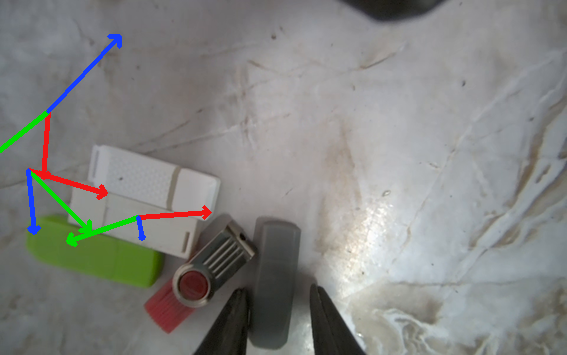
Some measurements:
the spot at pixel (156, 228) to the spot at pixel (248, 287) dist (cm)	4.5
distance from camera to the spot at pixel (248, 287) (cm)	8.9
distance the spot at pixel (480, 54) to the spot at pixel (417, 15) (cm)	3.2
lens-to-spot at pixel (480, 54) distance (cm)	8.4
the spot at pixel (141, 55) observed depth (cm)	8.0
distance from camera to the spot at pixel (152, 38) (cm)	8.0
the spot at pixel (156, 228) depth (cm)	7.9
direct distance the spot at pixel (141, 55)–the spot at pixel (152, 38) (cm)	0.8
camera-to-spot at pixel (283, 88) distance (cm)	8.3
